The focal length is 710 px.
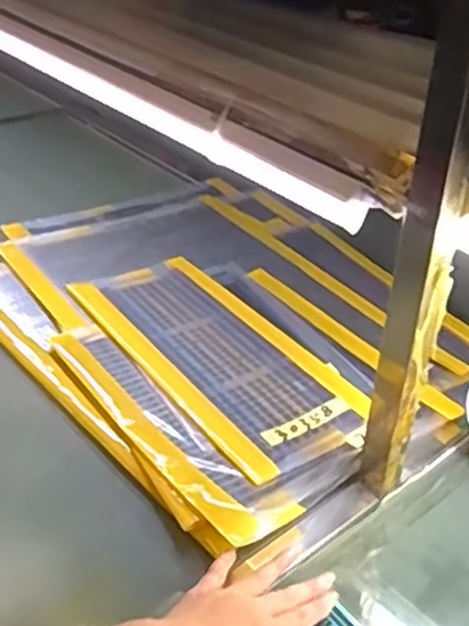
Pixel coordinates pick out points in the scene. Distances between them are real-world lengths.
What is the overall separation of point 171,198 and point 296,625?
773mm

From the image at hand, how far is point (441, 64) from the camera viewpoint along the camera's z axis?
437mm

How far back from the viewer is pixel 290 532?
62.1cm

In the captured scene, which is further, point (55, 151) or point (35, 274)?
point (55, 151)

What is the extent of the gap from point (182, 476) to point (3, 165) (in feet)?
2.557

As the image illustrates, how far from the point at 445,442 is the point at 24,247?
0.590 meters

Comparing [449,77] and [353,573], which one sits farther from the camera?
[353,573]

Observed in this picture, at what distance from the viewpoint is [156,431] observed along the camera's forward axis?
0.681 meters

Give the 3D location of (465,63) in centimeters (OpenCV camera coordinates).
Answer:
(14.1, -15.3, 43.2)

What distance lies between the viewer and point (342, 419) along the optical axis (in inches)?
28.11

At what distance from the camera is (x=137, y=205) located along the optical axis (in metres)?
1.117

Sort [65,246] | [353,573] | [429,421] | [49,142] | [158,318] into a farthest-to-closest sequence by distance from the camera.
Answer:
1. [49,142]
2. [65,246]
3. [158,318]
4. [429,421]
5. [353,573]

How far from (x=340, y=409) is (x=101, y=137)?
2.395 ft

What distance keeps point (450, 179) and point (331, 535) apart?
0.323 metres

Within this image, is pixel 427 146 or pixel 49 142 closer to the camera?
pixel 427 146

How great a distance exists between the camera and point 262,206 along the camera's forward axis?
44.17 inches

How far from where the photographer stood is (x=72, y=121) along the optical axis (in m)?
1.235

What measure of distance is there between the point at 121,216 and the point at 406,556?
2.169 ft

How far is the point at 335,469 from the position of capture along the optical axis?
64.7cm

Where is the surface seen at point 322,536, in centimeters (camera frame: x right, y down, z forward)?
(7.8, 19.9, 62.7)

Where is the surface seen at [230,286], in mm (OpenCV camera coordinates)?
(-5, -34, 923)

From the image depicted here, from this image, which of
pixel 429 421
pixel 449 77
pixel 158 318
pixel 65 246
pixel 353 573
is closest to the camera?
pixel 449 77

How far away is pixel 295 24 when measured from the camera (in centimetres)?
103.4
